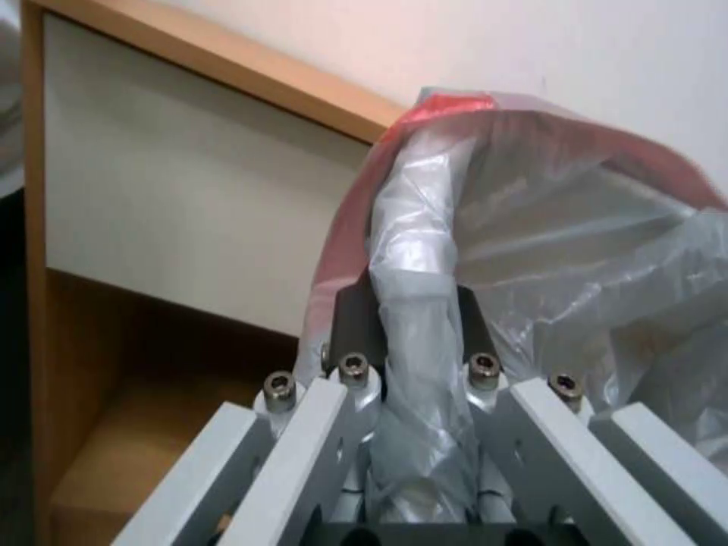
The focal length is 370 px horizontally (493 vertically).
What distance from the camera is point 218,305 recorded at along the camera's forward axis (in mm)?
308

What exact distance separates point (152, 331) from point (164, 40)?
440mm

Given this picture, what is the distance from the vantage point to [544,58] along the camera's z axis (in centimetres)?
58.1

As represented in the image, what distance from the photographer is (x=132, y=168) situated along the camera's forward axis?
263 mm

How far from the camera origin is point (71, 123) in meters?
0.248

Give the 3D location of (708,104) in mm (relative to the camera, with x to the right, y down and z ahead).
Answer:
(599, -220, 637)

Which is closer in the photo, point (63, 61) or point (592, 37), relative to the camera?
point (63, 61)

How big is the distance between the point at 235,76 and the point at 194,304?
0.475 feet

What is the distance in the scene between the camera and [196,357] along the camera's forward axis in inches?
23.08

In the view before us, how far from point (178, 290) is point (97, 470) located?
24.1 cm

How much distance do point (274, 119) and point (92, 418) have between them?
37.0 centimetres

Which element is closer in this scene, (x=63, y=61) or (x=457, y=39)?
(x=63, y=61)

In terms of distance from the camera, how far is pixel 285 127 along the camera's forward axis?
0.263 metres

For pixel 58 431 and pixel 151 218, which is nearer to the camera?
pixel 151 218

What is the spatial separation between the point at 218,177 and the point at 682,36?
2.432ft

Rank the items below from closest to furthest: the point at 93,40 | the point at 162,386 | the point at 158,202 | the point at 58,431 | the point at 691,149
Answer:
1. the point at 93,40
2. the point at 158,202
3. the point at 58,431
4. the point at 162,386
5. the point at 691,149

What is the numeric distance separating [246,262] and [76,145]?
0.127 m

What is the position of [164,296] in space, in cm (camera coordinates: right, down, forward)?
(-16.3, 1.4, 30.1)

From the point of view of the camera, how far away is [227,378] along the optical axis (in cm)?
58.1

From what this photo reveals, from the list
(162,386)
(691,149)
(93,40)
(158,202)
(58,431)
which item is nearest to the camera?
(93,40)

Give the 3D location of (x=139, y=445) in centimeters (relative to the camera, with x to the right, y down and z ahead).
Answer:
(-27.5, 15.9, 45.0)

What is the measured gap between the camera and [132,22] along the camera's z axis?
225 millimetres

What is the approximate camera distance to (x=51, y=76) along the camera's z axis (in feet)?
0.779
